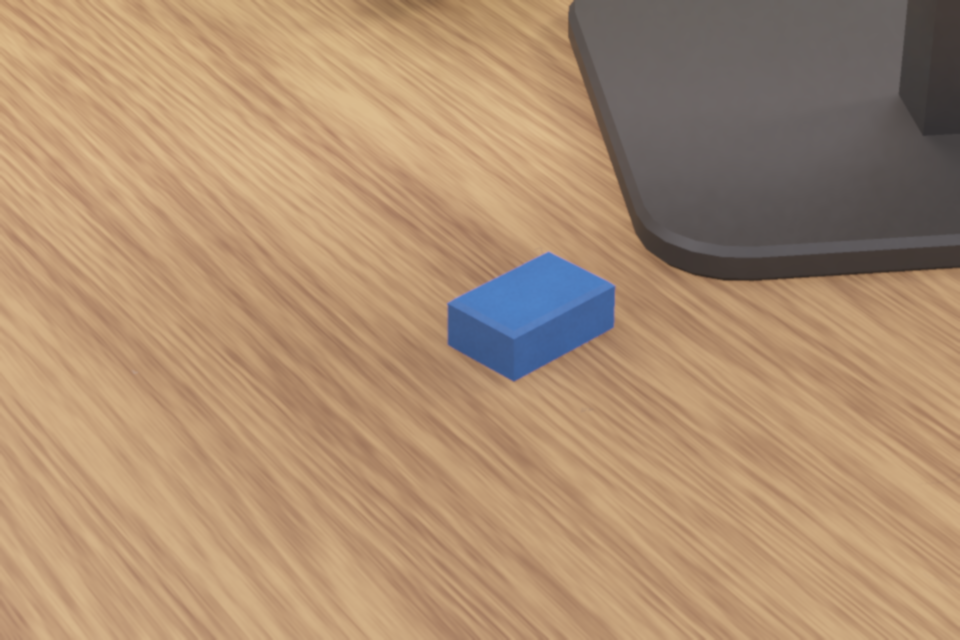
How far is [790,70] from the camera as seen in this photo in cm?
68.7

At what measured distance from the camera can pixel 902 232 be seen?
1.996ft

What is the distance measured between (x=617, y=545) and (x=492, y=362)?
0.071 m

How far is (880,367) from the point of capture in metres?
0.574

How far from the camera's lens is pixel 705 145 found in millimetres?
648

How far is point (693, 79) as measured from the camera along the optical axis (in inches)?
26.85

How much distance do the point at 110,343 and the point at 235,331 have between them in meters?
0.030

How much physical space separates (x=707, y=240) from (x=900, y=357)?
0.192 feet

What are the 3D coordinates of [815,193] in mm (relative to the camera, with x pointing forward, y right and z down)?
(626, 86, -32)

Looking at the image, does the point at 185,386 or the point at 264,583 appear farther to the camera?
the point at 185,386

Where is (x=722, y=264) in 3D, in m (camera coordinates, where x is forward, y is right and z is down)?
(0.604, 0.060, -0.014)

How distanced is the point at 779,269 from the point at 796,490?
88 millimetres

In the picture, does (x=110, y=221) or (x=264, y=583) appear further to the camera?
(x=110, y=221)

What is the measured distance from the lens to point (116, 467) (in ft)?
1.774

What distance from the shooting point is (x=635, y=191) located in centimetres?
62.8

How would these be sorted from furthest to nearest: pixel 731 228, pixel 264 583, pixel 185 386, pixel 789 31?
1. pixel 789 31
2. pixel 731 228
3. pixel 185 386
4. pixel 264 583

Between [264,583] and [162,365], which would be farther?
[162,365]

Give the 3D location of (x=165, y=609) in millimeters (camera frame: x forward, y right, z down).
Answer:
(498, -64, 59)

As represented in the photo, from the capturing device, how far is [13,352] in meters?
0.581

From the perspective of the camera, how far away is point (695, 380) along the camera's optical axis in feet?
1.869

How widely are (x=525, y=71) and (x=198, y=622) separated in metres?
0.263

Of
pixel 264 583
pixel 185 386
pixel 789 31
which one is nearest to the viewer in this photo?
pixel 264 583

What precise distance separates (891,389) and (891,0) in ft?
0.646
